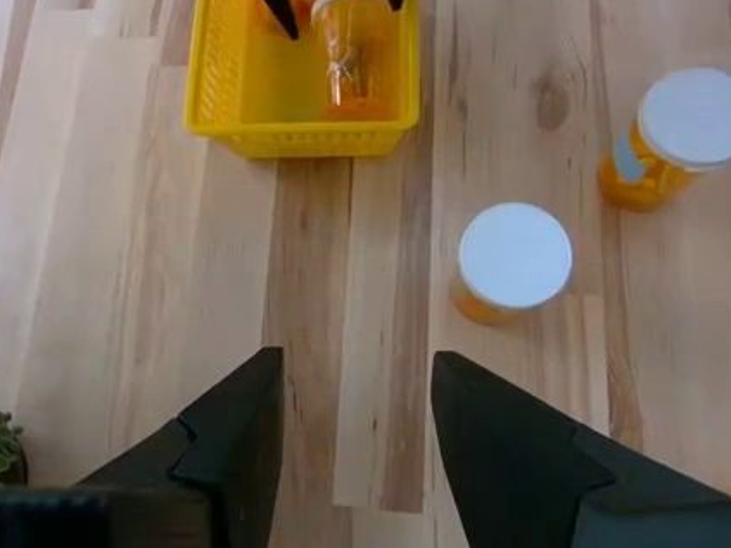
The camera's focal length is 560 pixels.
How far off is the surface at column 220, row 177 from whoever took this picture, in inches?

The surface at column 220, row 177 sits about 12.7 in away.

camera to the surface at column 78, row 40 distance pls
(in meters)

Estimated at 0.351 m.

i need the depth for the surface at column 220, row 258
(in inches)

The surface at column 220, row 258 sits about 12.2 in away.

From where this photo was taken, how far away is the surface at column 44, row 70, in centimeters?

The camera is 34.6 cm from the surface at column 44, row 70.

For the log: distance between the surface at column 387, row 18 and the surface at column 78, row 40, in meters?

Looks like 0.204 m.

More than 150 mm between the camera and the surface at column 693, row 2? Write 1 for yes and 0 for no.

1

